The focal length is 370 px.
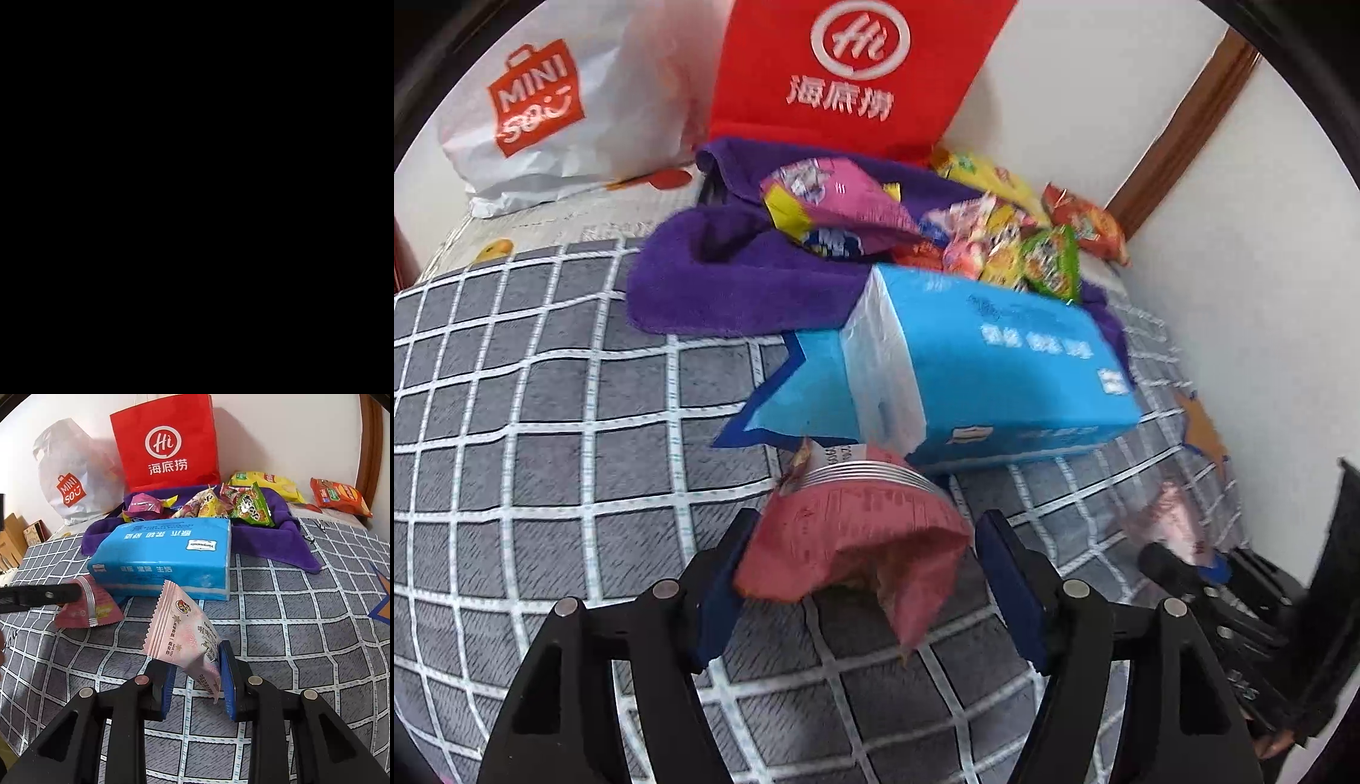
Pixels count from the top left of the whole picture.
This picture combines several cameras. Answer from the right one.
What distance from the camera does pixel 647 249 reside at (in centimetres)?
14.7

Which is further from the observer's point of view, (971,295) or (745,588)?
(971,295)

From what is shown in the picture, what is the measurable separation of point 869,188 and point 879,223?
2.5 cm

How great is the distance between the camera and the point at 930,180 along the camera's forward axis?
1.020 ft

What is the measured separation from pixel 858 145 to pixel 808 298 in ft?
0.757

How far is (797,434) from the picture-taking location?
0.162 metres

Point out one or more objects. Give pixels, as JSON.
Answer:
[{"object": "red packet", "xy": [859, 542]}, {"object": "bedspread", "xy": [544, 453]}]

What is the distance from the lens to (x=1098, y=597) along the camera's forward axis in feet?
0.218

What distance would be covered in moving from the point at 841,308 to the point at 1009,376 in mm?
90

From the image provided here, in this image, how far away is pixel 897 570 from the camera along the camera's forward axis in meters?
0.109

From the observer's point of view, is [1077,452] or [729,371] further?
[1077,452]

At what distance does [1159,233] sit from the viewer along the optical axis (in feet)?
1.527

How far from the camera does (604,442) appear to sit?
0.426ft

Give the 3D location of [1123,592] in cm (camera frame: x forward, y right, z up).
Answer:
(16.4, 15.0, -10.2)

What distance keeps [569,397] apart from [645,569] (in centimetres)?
8.8

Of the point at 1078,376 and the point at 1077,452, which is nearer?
the point at 1078,376

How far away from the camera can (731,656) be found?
0.347ft

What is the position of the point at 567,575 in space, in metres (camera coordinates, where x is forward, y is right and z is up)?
(0.097, -0.116, -0.061)
